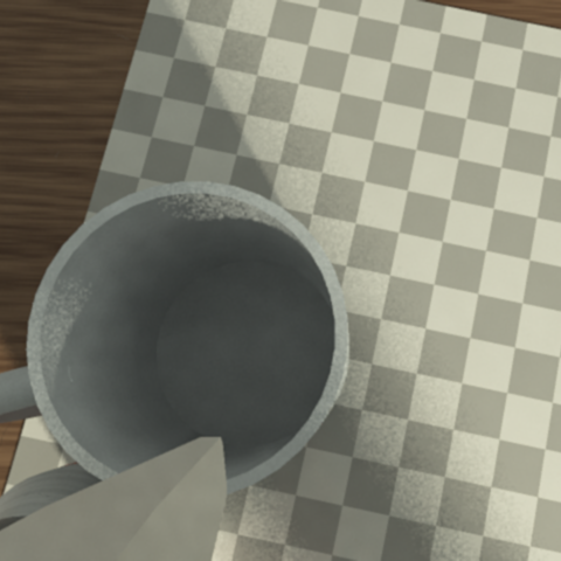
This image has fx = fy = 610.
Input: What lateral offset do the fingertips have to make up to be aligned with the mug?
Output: 8.3 cm left.
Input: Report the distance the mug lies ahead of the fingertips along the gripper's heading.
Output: 11.1 cm more.
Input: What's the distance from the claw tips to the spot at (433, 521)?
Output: approx 12.2 cm
